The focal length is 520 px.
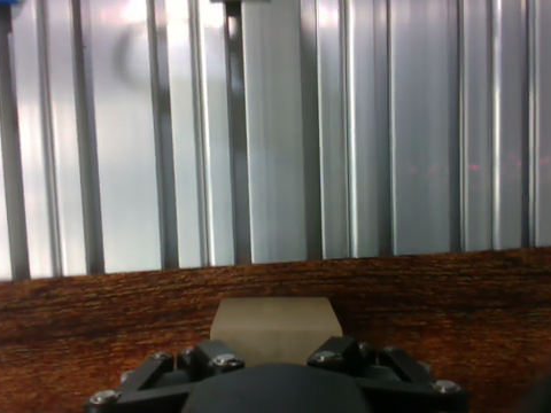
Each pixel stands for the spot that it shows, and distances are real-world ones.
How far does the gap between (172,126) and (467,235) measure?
174 millimetres

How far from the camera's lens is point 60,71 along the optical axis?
278 millimetres

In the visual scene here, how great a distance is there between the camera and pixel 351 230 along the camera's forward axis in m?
0.29

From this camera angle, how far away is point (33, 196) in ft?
0.93

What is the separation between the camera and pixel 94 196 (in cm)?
28.5

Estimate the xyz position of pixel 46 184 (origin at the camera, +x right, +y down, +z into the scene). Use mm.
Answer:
(-123, -12, 283)

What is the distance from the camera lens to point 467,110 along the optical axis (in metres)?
0.28

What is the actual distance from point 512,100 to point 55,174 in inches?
9.94

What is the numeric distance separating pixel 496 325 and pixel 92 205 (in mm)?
234

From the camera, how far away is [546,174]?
0.943 feet

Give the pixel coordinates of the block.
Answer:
[274, 328]

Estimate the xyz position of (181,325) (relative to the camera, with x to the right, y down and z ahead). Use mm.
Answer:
(-52, 66, 289)

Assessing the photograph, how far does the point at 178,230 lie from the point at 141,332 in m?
0.06

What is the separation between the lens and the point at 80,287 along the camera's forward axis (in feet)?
0.94

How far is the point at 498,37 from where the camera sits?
0.28m
